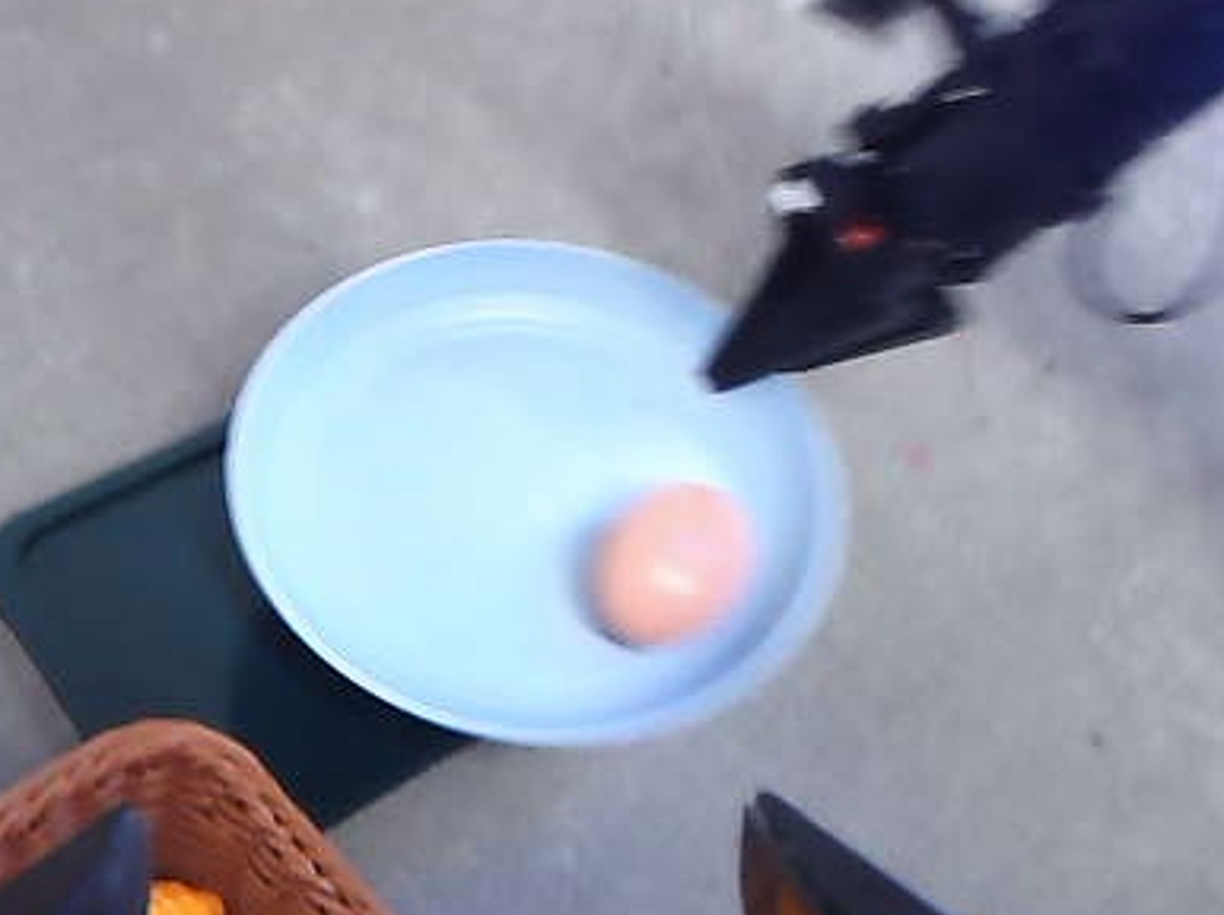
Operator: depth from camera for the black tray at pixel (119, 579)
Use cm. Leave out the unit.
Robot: 53.5
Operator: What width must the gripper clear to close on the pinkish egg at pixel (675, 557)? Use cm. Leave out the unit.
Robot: 6.7
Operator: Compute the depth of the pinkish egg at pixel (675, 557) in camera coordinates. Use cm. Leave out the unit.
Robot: 50.3
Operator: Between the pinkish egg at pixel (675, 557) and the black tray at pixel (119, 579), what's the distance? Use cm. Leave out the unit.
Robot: 20.4
